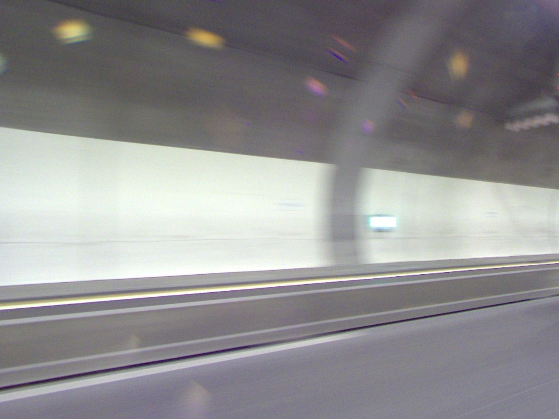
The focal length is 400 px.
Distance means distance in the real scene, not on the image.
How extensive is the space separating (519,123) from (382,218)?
552 cm

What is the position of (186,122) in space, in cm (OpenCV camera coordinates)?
(-216, -193, 923)

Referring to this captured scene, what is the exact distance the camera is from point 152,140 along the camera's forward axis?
9.04m

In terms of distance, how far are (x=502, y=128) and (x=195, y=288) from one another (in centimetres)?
1261

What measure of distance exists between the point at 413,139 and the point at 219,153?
21.7 ft

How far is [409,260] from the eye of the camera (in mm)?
13534

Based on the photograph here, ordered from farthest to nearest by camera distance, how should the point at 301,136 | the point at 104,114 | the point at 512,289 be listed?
the point at 301,136
the point at 104,114
the point at 512,289

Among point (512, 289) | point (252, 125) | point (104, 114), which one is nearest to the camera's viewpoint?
point (512, 289)

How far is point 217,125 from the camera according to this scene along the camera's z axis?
965 cm

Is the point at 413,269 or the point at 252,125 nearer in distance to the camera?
the point at 252,125

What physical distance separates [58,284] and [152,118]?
387 cm

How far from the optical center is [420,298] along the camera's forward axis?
20.1 ft

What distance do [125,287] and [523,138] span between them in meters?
15.5

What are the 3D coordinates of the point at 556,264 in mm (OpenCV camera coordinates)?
(3528, 671, 5056)

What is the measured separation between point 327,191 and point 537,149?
34.3 ft

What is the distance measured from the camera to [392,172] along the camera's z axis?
13.2 m

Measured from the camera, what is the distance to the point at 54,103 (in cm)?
787

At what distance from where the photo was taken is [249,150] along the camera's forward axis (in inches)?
405

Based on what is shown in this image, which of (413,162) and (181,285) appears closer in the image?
(181,285)

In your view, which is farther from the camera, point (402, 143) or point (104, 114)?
point (402, 143)

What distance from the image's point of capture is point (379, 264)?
12279mm

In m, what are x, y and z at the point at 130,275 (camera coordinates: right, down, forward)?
(-3.35, 1.42, 8.77)

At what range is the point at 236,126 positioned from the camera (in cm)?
987
